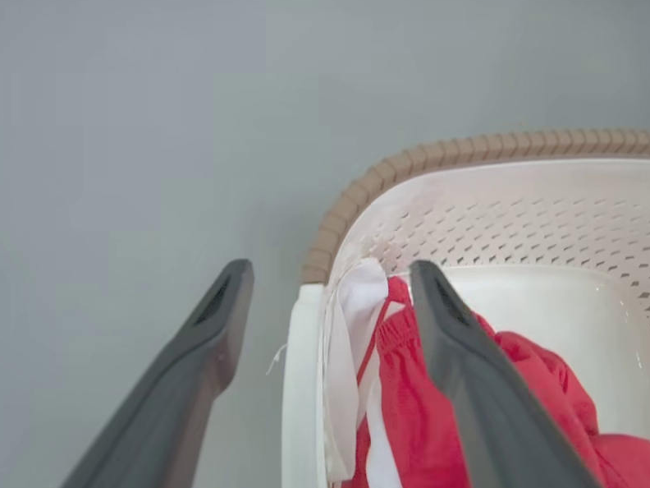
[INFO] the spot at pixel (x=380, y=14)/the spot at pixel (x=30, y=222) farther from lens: spot at pixel (x=380, y=14)
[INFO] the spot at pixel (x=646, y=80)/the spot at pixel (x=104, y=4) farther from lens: spot at pixel (x=646, y=80)
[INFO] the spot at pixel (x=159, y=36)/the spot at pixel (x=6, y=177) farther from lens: spot at pixel (x=159, y=36)
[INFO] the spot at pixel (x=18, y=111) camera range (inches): 11.2
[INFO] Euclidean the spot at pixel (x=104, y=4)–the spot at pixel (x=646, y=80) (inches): 19.0
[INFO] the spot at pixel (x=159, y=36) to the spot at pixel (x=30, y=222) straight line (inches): 6.8
